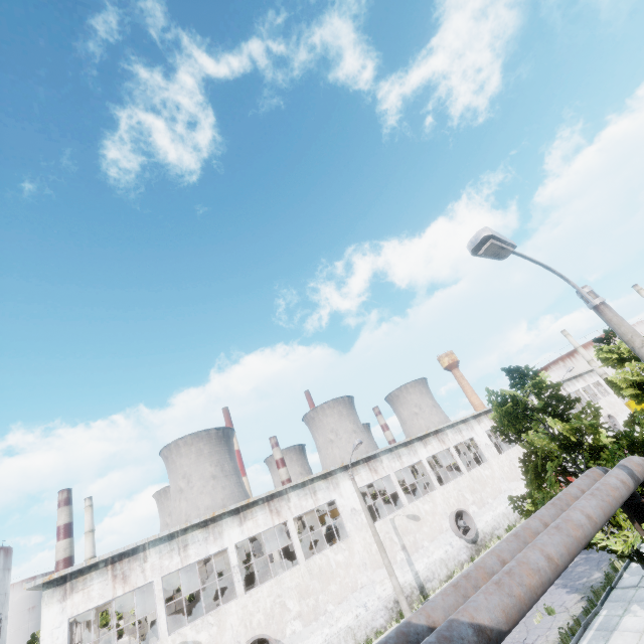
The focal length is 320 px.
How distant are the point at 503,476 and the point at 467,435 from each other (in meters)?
4.92

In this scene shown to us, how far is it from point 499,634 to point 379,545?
16871mm

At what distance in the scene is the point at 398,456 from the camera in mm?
28844

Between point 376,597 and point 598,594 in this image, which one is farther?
point 376,597

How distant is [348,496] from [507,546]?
20.0m

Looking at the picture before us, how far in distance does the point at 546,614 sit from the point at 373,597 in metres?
10.8

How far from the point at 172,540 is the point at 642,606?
22189 mm

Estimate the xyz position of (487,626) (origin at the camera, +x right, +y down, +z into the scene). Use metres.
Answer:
(2.41, 4.43, 4.69)

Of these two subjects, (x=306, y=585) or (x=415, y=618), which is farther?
(x=306, y=585)

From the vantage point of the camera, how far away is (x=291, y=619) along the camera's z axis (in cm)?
1898

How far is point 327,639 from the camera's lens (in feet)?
62.6

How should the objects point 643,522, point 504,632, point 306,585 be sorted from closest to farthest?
point 504,632
point 643,522
point 306,585

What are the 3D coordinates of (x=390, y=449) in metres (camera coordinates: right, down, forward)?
(6.20, 11.45, 28.95)

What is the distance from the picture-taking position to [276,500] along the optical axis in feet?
74.0

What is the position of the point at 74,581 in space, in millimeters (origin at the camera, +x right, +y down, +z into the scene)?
(-12635, 13252, 16469)

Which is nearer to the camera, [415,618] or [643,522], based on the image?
[415,618]

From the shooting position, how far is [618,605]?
13.0 meters

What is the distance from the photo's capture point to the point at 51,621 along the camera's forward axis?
15.4 m

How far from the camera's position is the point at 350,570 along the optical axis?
2180 cm

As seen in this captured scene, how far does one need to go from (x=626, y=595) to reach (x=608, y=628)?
2347mm

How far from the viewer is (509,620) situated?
488cm

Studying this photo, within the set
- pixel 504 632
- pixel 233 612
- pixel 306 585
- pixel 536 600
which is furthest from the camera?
pixel 306 585

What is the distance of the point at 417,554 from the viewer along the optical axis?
2419 cm
